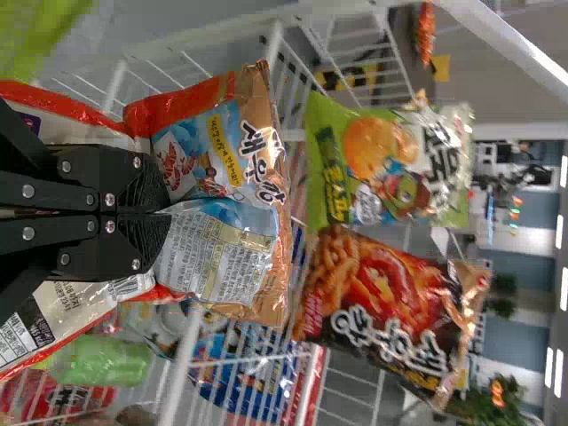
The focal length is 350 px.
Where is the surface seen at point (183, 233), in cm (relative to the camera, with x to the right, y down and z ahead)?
(-5.4, 1.2, 18.0)

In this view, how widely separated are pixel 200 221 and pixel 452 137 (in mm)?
378

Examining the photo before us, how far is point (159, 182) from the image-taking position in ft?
0.558

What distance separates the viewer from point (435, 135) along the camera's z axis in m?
0.429

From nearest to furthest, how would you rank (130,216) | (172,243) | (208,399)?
(130,216) → (172,243) → (208,399)

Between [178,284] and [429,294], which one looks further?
[429,294]

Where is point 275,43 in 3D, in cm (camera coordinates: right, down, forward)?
(-1.3, -17.0, 35.3)

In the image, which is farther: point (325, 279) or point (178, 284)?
point (325, 279)

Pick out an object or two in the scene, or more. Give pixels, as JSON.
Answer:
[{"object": "bag", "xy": [217, 169]}]

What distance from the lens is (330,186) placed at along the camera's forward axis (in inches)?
15.97

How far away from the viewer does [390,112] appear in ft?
1.359

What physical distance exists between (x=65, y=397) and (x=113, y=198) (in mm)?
512

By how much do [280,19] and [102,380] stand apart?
19.45 inches

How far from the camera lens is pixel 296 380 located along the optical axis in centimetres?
47.6

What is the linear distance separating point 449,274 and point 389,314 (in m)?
0.082

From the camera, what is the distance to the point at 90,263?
0.407 ft

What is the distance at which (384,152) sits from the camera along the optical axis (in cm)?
41.0

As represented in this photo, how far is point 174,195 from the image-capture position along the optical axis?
0.602 ft
